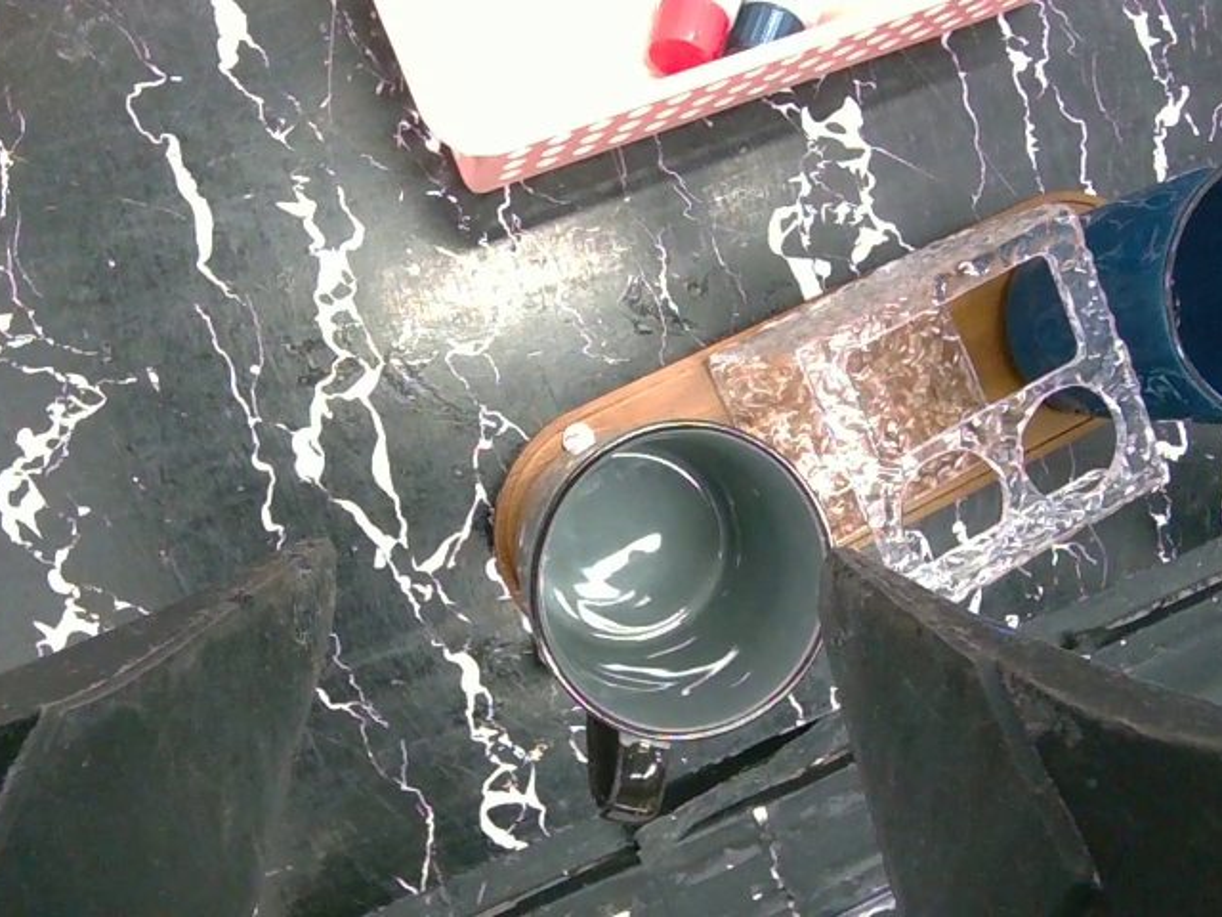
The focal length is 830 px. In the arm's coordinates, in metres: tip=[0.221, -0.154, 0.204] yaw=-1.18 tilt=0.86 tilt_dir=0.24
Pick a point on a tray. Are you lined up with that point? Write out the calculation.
Tray: pixel (665, 396)
Going straight down, the gripper lands at: (501, 501)
Offset right in the image ≈ 0.062 m
Offset up in the image ≈ 0.039 m
Image right, in the arm's axes = (cos(yaw), sin(yaw)) = (cos(-1.18), sin(-1.18)) = (0.381, -0.925)
Image up, in the arm's axes = (-sin(yaw), cos(yaw)) = (0.925, 0.381)
Move = offset right * image right + offset up * image up = 0.062 * (0.381, -0.925) + 0.039 * (0.925, 0.381) = (0.060, -0.042) m
Target = tip + move = (0.221, -0.154) + (0.060, -0.042) = (0.281, -0.196) m
Length of the move = sqrt(0.060^2 + (-0.042)^2) = 0.073 m
Lined up (within 0.02 m)? 0.073 >= 0.02, so no
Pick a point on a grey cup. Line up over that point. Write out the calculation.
Grey cup: pixel (671, 539)
Going straight down, the gripper lands at: (501, 501)
Offset right in the image ≈ 0.063 m
Offset up in the image ≈ -0.015 m
Image right, in the arm's axes = (cos(yaw), sin(yaw)) = (cos(-1.18), sin(-1.18)) = (0.381, -0.925)
Image up, in the arm's axes = (-sin(yaw), cos(yaw)) = (0.925, 0.381)
Move = offset right * image right + offset up * image up = 0.063 * (0.381, -0.925) + (-0.015) * (0.925, 0.381) = (0.010, -0.064) m
Target = tip + move = (0.221, -0.154) + (0.010, -0.064) = (0.231, -0.218) m
Length of the move = sqrt(0.010^2 + (-0.064)^2) = 0.065 m
Lined up before the move (within 0.02 m)? 0.065 >= 0.02, so no
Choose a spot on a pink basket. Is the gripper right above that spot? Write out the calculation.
Pink basket: pixel (537, 86)
Going straight down, the gripper lands at: (501, 501)
Offset right in the image ≈ 0.015 m
Offset up in the image ≈ 0.163 m
Image right, in the arm's axes = (cos(yaw), sin(yaw)) = (cos(-1.18), sin(-1.18)) = (0.381, -0.925)
Image up, in the arm's axes = (-sin(yaw), cos(yaw)) = (0.925, 0.381)
Move = offset right * image right + offset up * image up = 0.015 * (0.381, -0.925) + 0.163 * (0.925, 0.381) = (0.156, 0.048) m
Target = tip + move = (0.221, -0.154) + (0.156, 0.048) = (0.377, -0.106) m
Length of the move = sqrt(0.156^2 + 0.048^2) = 0.163 m
Lined up (within 0.02 m)? 0.163 >= 0.02, so no
